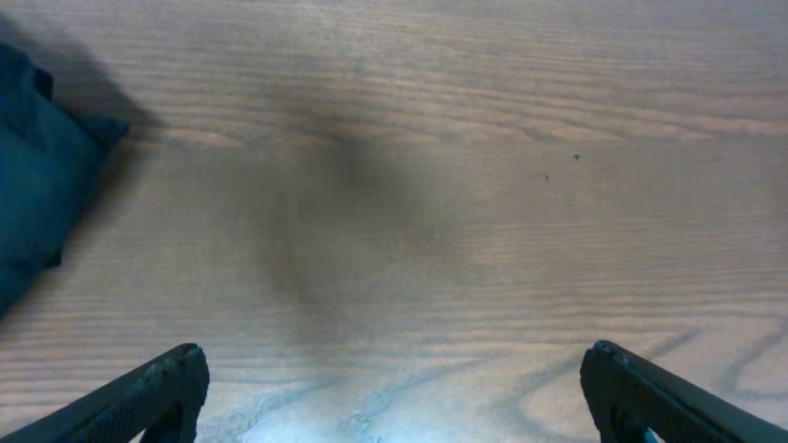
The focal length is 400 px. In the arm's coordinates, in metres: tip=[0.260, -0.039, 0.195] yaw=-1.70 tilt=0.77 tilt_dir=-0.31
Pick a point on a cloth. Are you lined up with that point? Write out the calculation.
Cloth: pixel (56, 143)
Going straight down, the gripper lands at: (347, 350)
Offset right in the image ≈ -0.164 m
Offset up in the image ≈ 0.104 m
Image right, in the arm's axes = (cos(yaw), sin(yaw)) = (cos(-1.70), sin(-1.70)) = (-0.129, -0.992)
Image up, in the arm's axes = (-sin(yaw), cos(yaw)) = (0.992, -0.129)
Move = offset right × image right + offset up × image up = -0.164 × (-0.129, -0.992) + 0.104 × (0.992, -0.129) = (0.124, 0.149) m
New position = tip + move = (0.260, -0.039) + (0.124, 0.149) = (0.384, 0.110) m
Distance to move = √(0.124² + 0.149²) = 0.194 m
Lined up (within 0.02 m)? 0.194 ≥ 0.02, so no
